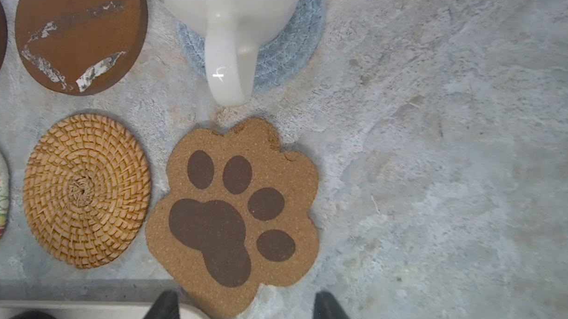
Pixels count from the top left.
the paw coaster at pixel column 230, row 234 width - 11.9 centimetres.
lens-to-grey-blue coaster at pixel column 283, row 56 distance - 21.2 centimetres.
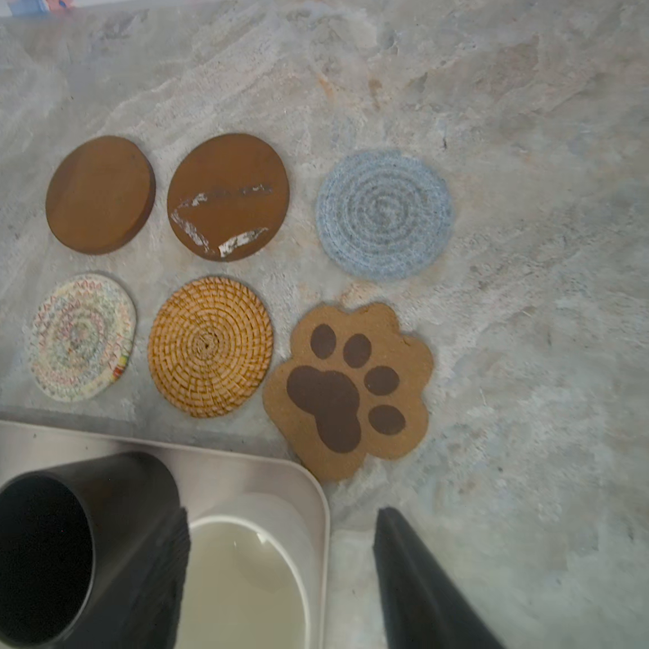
the plain brown disc coaster at pixel column 101, row 191 width - 10.7 centimetres.
lens-to-plain brown disc coaster at pixel column 101, row 191 distance - 35.3 centimetres.
